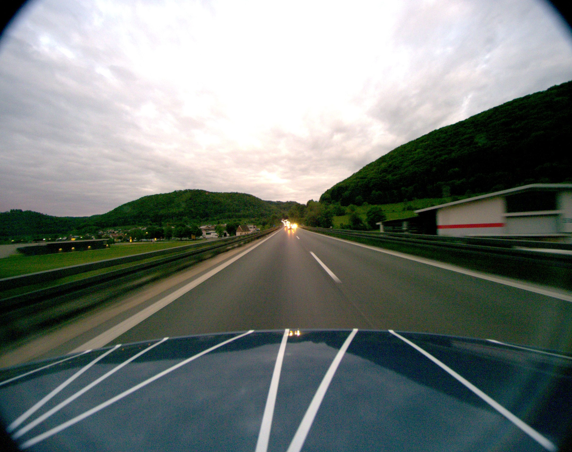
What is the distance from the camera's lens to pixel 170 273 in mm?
6990

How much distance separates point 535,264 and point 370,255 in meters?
5.84

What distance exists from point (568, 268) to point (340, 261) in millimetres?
6037

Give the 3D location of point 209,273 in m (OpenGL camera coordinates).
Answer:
(-2.87, -1.77, -7.56)

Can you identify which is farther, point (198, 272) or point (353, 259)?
point (353, 259)

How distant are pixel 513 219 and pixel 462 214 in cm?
566

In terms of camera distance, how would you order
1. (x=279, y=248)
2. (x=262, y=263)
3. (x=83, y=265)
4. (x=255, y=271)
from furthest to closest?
(x=83, y=265) → (x=279, y=248) → (x=262, y=263) → (x=255, y=271)

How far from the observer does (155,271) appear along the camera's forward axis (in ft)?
19.0

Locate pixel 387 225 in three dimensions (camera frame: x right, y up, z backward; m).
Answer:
(27.05, 0.08, -53.90)

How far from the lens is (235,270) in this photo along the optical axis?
7886 millimetres

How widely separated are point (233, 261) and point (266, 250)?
419 centimetres

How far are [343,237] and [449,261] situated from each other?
14.5 meters

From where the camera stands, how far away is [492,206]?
30230 millimetres

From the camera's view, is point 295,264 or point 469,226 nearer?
point 295,264

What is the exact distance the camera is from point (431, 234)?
47709 millimetres

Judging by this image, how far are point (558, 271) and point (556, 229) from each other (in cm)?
3741

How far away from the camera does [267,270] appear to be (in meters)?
7.71

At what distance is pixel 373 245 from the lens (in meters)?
13.9

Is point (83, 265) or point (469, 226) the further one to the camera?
point (83, 265)

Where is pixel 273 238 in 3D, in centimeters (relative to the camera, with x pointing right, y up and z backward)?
(-170, -166, -2609)

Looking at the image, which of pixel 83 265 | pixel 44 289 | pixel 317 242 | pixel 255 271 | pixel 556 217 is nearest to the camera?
pixel 44 289

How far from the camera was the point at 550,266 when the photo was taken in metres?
4.57

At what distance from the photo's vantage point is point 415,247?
9435mm
